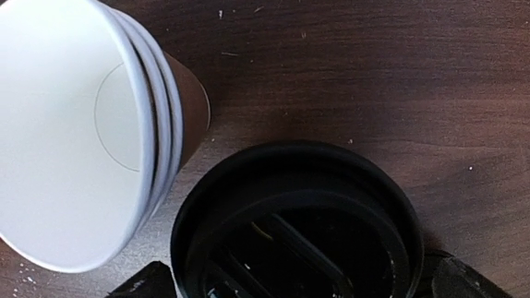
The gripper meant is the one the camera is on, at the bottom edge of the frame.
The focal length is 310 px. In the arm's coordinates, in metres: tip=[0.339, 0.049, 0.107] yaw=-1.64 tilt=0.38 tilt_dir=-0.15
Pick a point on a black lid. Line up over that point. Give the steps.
Black lid: pixel (298, 242)
Spot straight below the gripper: (304, 283)
Gap right in the image ≈ -0.001 m
Gap up in the image ≈ 0.020 m
Image right, in the arm's axes = (cos(yaw), sin(yaw)) = (cos(-1.64), sin(-1.64)) = (-0.069, -0.998)
Image up, in the arm's axes = (-sin(yaw), cos(yaw)) = (0.998, -0.069)
Move = gap right × image right + gap up × image up = -0.001 × (-0.069, -0.998) + 0.020 × (0.998, -0.069) = (0.020, 0.000) m
Target = tip + move = (0.339, 0.049) + (0.020, 0.000) = (0.359, 0.049) m
Length of the move = √(0.020² + 0.000²) = 0.02000 m
Lined up to begin with (within 0.02 m)? 0.02000 ≥ 0.02, so no
